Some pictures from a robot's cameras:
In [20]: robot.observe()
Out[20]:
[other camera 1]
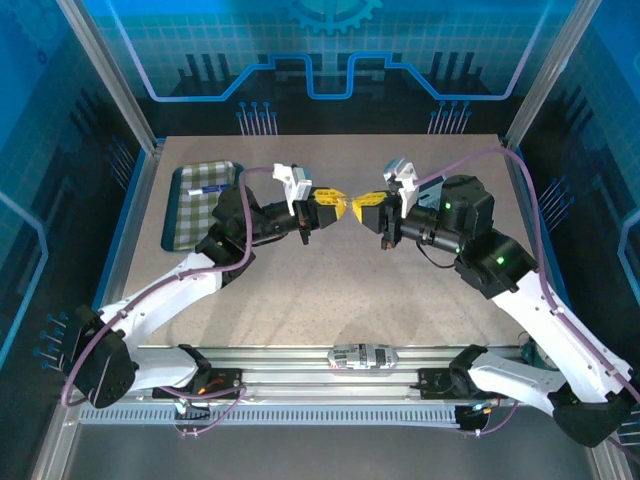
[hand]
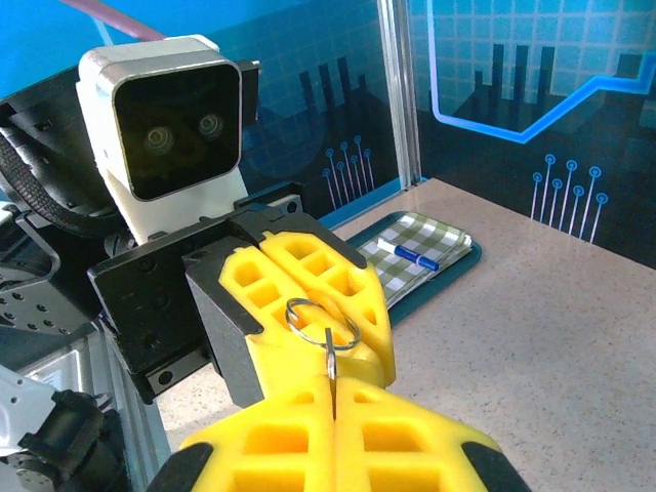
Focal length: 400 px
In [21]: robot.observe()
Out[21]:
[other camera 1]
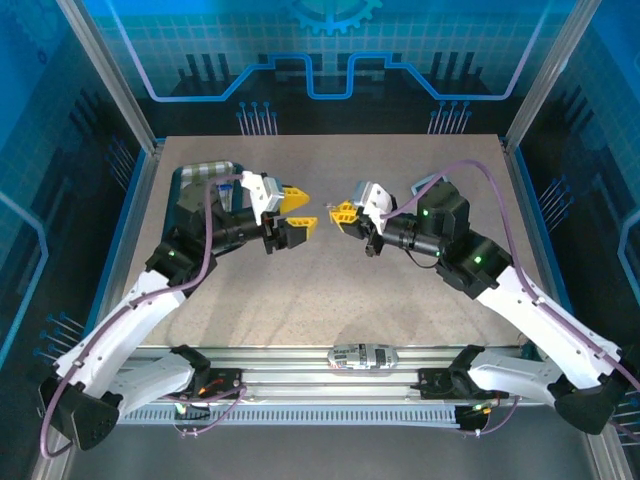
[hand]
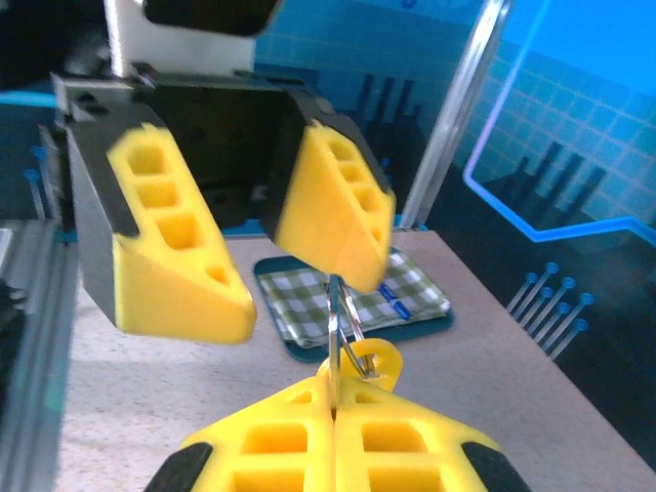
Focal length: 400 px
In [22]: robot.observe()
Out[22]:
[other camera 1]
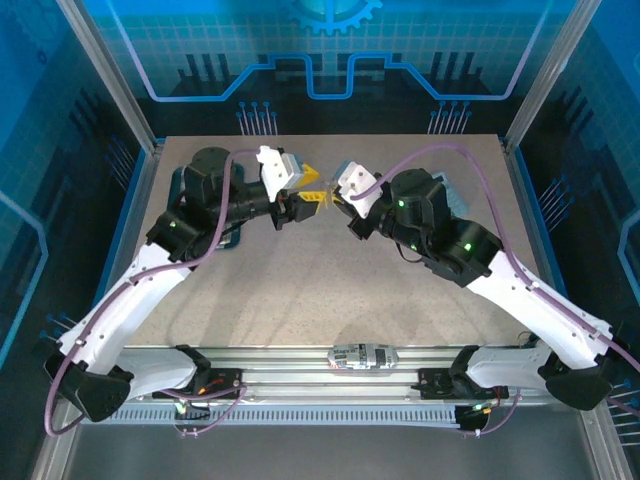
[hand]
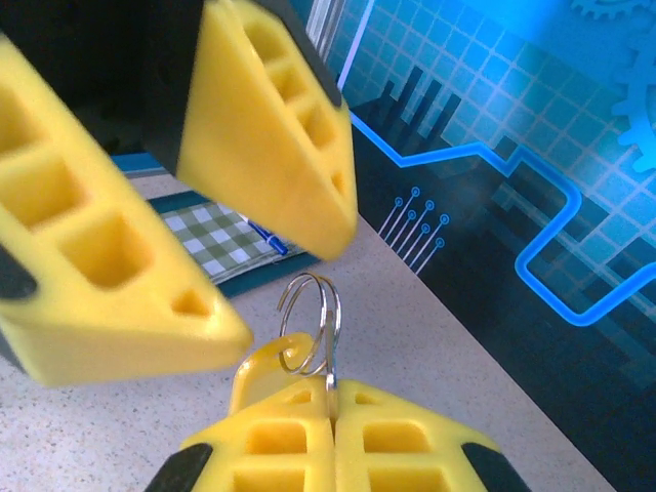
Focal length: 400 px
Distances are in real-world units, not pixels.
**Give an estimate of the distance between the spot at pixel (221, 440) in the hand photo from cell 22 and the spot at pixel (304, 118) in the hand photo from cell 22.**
approximately 7.3 cm

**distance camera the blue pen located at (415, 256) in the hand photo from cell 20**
approximately 69.2 cm

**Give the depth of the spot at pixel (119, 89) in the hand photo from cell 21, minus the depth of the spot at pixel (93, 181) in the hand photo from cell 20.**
-5.8 cm

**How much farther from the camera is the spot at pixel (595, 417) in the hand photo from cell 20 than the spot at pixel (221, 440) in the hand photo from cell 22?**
37.9 cm

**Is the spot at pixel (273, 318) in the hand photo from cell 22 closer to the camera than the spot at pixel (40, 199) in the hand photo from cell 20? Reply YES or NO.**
NO

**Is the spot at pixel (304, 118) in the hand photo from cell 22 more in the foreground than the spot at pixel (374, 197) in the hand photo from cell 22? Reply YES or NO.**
YES

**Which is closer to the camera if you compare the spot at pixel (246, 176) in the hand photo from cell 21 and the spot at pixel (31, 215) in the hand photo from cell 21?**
the spot at pixel (246, 176) in the hand photo from cell 21

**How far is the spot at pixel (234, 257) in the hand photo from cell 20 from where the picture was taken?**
approximately 13.9 cm

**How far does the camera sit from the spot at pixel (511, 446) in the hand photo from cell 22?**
approximately 56.1 cm

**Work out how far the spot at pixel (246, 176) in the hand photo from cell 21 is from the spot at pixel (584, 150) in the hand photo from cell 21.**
approximately 62.5 cm

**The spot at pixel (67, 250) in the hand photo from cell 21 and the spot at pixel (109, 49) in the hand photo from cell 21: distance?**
approximately 57.7 cm

